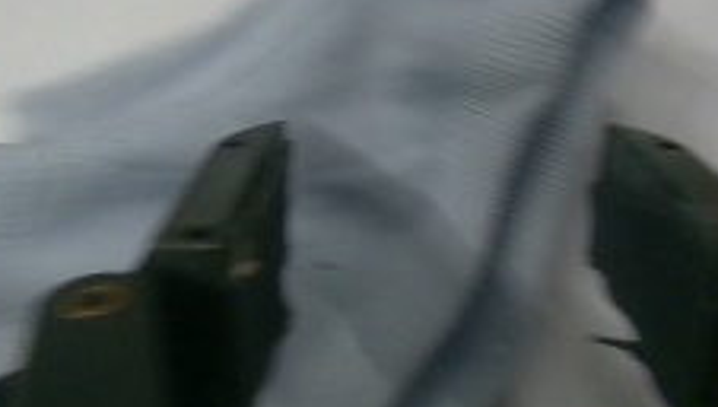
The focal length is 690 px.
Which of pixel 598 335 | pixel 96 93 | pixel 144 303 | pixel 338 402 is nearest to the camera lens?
pixel 144 303

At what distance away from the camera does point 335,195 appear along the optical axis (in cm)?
12.3

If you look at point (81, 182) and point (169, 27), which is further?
point (169, 27)

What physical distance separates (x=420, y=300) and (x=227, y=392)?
1.67 inches

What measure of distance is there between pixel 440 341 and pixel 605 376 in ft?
0.132

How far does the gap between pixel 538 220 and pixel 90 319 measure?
0.072 metres

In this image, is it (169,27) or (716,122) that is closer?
(716,122)

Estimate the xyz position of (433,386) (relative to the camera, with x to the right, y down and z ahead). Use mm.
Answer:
(11, 27, 106)

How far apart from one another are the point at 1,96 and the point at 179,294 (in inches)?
4.93

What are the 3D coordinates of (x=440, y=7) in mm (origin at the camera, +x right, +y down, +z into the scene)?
(17, -41, 141)

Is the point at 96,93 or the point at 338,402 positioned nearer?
the point at 338,402

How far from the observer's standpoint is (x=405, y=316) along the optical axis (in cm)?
10.8

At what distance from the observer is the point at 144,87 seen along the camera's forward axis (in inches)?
6.32

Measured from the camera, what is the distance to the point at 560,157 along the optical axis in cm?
11.6

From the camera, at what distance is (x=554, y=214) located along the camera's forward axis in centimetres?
11.4

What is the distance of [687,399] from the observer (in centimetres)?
7.3

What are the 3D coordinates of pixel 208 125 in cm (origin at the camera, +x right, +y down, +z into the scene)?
(-3.0, -1.6, 13.9)

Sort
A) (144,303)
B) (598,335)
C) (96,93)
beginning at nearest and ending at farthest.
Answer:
(144,303) < (598,335) < (96,93)

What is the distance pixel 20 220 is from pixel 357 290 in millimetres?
70

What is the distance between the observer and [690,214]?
0.074 m

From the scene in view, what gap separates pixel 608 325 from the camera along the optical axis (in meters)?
0.128

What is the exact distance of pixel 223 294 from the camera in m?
0.070

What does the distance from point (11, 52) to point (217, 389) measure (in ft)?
0.447
